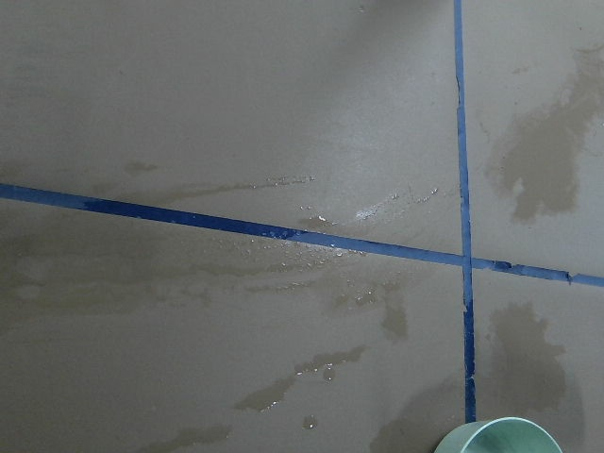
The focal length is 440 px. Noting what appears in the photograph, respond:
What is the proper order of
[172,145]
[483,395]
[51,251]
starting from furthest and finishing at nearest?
1. [483,395]
2. [172,145]
3. [51,251]

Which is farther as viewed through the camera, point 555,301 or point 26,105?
point 555,301

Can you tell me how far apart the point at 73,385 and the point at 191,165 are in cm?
17.3

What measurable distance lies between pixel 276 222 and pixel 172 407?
0.507 ft

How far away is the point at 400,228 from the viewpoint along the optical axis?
1.287 feet

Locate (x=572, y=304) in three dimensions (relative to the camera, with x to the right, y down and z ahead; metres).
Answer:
(0.270, 0.075, 0.438)

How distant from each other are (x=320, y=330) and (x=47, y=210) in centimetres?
21.6

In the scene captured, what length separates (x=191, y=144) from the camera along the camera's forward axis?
1.136 feet

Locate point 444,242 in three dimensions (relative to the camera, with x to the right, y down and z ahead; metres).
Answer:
(0.130, 0.012, 0.405)

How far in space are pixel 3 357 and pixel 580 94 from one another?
2.026 ft

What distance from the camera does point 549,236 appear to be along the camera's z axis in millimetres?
449

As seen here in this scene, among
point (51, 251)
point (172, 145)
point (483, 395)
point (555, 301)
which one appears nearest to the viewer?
point (51, 251)

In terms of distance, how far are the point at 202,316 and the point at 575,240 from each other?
0.388 meters

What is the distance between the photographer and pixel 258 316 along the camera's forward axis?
1.094 feet

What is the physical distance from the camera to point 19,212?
296 millimetres

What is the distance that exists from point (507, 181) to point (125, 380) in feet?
1.282

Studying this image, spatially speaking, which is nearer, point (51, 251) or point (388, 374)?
point (51, 251)

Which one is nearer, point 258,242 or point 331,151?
point 258,242

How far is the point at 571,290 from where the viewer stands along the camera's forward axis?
44.2cm

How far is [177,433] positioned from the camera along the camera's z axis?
298 millimetres

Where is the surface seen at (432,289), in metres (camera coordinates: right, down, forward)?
(0.115, 0.053, 0.389)

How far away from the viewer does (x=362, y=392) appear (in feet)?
1.139

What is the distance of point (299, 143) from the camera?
378 millimetres
